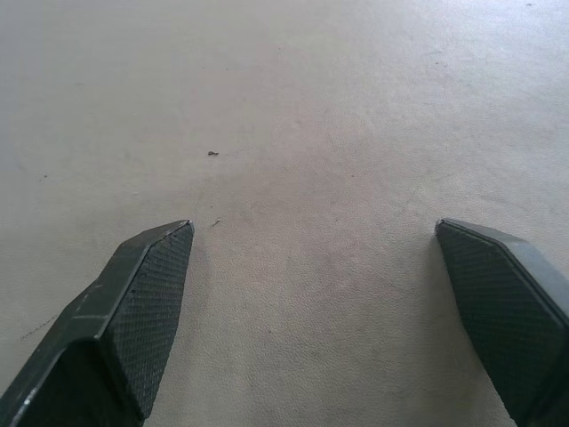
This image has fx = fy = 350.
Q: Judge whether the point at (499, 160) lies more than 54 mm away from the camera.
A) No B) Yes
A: B
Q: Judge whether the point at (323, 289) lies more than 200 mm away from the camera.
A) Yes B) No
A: B
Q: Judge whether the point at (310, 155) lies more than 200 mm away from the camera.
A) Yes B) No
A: B
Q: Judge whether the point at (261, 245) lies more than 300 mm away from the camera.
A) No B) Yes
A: A
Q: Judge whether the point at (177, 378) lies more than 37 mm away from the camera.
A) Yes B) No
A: A
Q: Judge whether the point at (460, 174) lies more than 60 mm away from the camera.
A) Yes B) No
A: A
